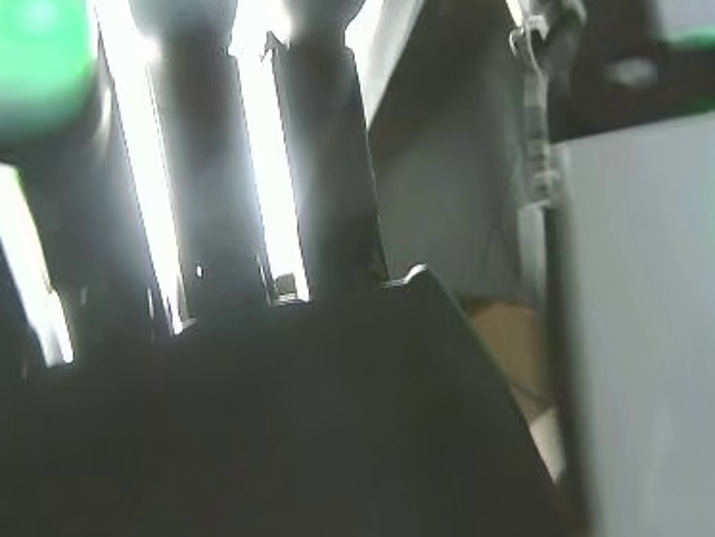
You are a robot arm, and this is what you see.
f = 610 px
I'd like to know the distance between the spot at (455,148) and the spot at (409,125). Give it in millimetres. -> 72 millimetres.
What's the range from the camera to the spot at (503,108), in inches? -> 30.8 inches.
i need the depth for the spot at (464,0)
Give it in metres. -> 0.693 metres.
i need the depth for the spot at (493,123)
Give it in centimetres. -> 80.5 centimetres.
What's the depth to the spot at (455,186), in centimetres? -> 90.4 centimetres.
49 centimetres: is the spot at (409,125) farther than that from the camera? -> Yes.
